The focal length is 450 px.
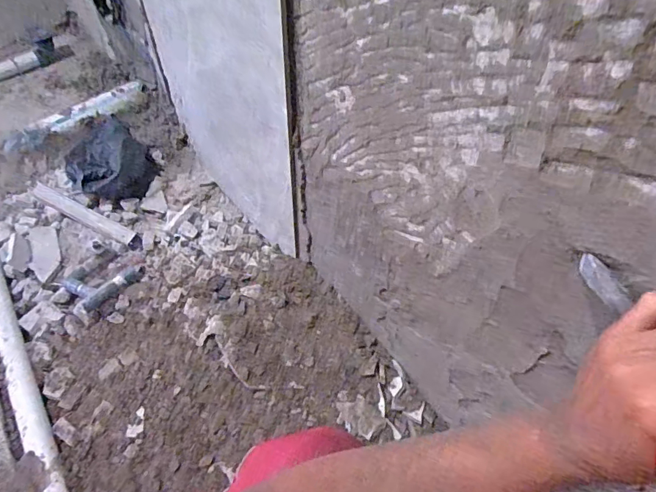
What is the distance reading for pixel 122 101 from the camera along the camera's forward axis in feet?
4.49

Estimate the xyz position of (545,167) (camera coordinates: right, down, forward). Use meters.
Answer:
(0.176, -0.064, 0.382)

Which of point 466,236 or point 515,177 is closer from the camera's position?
point 515,177

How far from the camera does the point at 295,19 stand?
558mm

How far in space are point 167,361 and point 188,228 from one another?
14.21 inches

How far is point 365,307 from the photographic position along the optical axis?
2.646ft

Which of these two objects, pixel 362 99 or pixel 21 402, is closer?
pixel 362 99

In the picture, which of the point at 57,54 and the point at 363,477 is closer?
the point at 363,477

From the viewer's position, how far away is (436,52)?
0.42 meters

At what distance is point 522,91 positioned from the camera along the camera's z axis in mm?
369

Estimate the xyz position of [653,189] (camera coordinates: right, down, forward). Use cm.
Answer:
(22.1, -3.8, 32.8)

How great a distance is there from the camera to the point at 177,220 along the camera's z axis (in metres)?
1.11

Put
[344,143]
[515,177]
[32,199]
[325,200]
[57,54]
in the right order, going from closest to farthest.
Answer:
[515,177] < [344,143] < [325,200] < [32,199] < [57,54]

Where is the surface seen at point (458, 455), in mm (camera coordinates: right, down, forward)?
(90, 146, 321)

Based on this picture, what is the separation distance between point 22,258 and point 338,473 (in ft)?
3.46

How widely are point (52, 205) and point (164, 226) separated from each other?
347 millimetres

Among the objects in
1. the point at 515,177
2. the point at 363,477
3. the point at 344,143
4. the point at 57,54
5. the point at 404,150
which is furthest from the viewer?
the point at 57,54

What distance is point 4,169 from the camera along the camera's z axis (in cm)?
133.9

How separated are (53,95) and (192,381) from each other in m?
1.38

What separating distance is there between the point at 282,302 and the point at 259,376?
0.472 feet

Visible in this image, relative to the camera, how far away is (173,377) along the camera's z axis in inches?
33.12

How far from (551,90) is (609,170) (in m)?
0.07

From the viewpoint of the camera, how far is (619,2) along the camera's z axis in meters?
0.29
